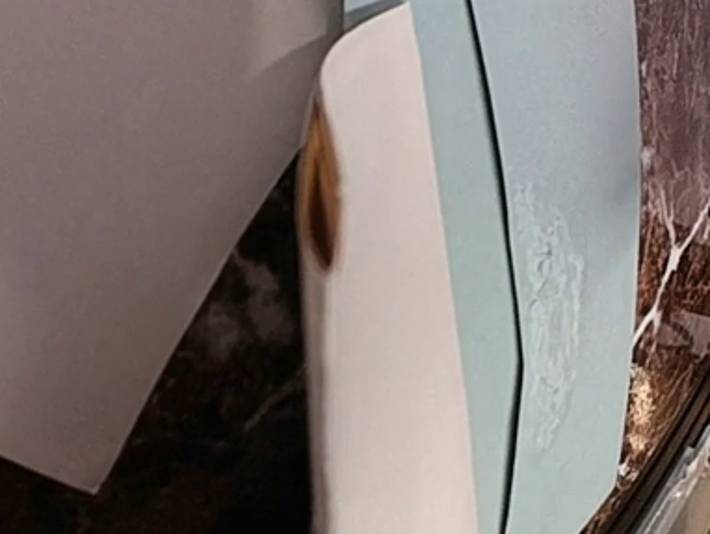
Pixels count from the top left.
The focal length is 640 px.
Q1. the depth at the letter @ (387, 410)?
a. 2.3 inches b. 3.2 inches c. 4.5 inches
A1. c

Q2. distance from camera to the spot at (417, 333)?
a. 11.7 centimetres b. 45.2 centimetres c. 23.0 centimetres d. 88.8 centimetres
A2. a

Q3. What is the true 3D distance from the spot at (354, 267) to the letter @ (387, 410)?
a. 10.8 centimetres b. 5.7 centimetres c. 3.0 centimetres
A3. c

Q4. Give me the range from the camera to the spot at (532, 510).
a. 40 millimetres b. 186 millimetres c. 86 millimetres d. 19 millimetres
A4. b

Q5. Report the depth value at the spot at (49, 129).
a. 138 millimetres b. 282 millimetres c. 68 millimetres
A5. c

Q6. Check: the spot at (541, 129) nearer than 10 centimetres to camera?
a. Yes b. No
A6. b

